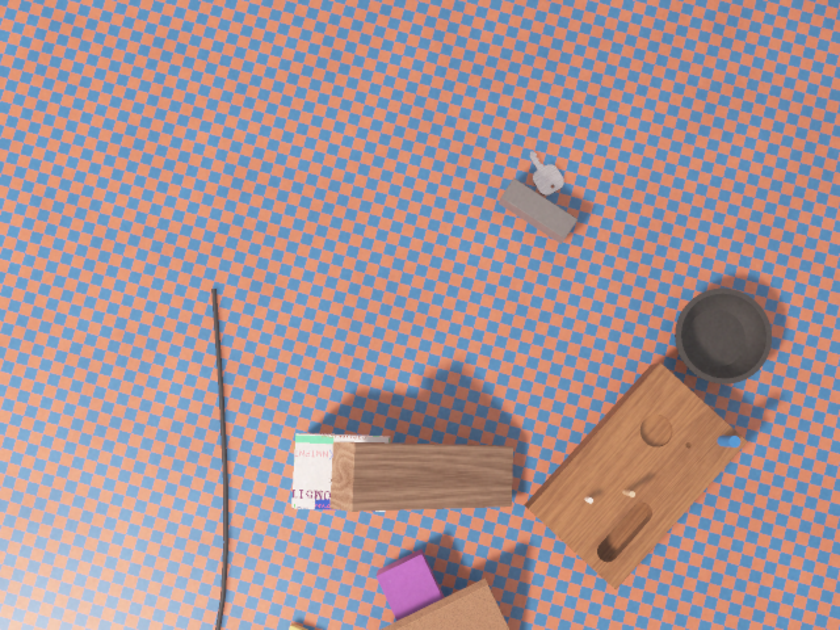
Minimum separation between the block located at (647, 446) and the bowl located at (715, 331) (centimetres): 1.5
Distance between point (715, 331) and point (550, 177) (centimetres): 21.0
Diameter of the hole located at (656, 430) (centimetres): 2.9
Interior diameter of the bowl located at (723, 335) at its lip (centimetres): 7.7
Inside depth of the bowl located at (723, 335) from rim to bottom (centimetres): 2.4
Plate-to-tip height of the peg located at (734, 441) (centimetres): 3.6
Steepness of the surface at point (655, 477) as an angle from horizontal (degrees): 0
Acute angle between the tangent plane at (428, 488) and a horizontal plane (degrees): 41
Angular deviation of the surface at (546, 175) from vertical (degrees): 90
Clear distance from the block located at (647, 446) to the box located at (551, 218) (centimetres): 14.0
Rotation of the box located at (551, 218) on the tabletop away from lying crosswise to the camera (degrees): 34
